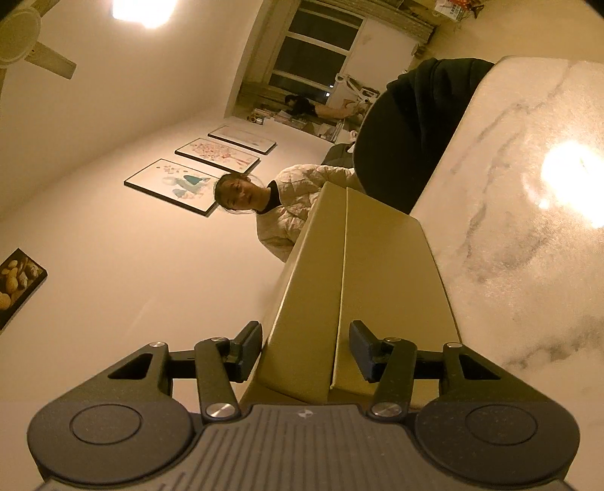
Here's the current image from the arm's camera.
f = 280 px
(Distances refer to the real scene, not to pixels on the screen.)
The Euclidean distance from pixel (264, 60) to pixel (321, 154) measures 2.07 metres.
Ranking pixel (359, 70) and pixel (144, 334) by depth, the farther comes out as pixel (359, 70).
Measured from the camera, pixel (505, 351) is 0.15 metres away.
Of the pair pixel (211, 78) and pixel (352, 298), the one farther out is pixel (211, 78).
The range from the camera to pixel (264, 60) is 3.74 metres.
